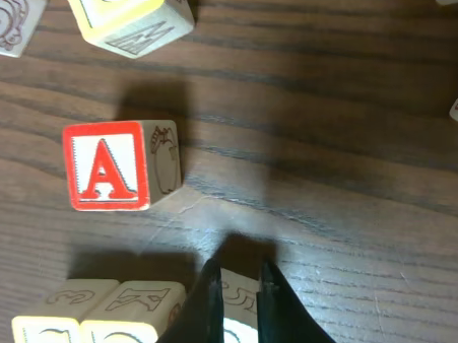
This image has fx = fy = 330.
Give me the width of the block at pixel (122, 153), please.
1. 0.040 metres
2. 0.067 metres
Answer: 1
Distance between the block at pixel (122, 153) and the yellow-faced cube at pixel (47, 325) please
1. 0.044 metres
2. 0.074 metres
3. 0.124 metres
4. 0.026 metres
Answer: 2
camera to the yellow-faced cube at pixel (47, 325) distance pls
1. 0.122 metres
2. 0.047 metres
3. 0.076 metres
Answer: 1
How far is the block at pixel (122, 153) from where the picture was taken?
1. 0.058 metres
2. 0.017 metres
3. 0.106 metres
4. 0.032 metres
Answer: 3
